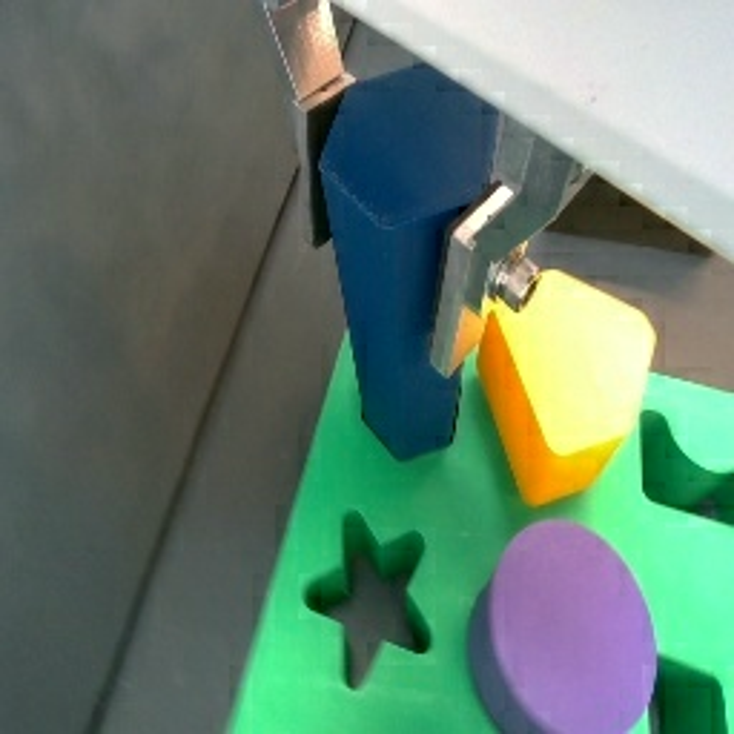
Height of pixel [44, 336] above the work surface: 3.0 in
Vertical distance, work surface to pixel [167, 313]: 1.5 in
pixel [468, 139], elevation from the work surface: 6.8 in
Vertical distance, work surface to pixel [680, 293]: 0.0 in
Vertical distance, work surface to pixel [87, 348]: 2.4 in
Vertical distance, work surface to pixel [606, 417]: 4.0 in
